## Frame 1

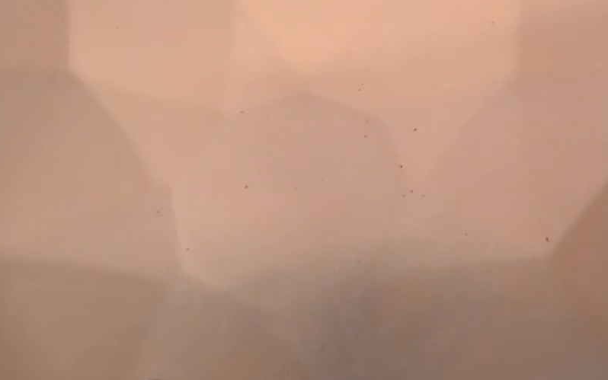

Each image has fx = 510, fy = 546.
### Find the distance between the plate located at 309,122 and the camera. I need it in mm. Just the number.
214

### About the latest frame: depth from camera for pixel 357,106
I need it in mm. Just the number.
213

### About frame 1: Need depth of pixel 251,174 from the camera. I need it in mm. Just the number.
206

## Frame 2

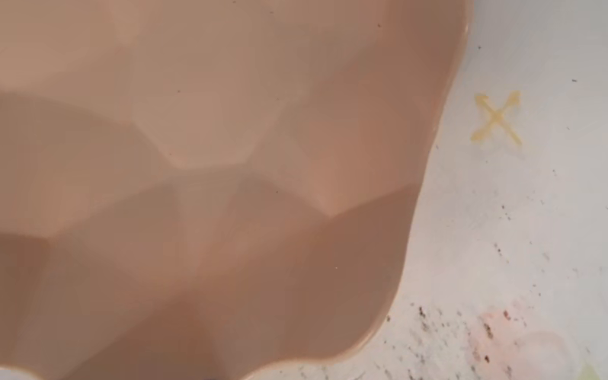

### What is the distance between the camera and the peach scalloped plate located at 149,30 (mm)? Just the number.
268

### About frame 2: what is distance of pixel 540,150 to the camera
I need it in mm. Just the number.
195

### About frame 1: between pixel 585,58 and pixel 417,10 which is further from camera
pixel 417,10

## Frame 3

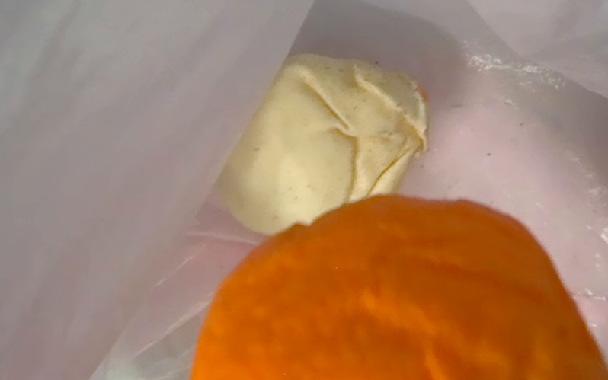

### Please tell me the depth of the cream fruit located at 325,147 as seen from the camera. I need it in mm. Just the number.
176

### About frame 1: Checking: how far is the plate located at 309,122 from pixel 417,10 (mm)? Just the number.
63

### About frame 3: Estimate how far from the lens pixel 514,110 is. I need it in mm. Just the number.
204

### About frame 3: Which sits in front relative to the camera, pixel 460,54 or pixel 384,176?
pixel 384,176

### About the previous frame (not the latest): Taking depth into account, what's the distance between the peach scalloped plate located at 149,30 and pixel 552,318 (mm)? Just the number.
223

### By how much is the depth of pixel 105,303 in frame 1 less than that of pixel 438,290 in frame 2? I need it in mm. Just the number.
29

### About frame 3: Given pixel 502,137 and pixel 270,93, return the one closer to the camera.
pixel 270,93

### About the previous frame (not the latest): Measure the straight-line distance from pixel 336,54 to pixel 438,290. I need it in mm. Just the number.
105

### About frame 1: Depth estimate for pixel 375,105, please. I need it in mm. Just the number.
211

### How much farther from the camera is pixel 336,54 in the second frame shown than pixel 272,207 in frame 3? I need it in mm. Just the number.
43

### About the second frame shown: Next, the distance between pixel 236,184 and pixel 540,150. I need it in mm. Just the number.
137

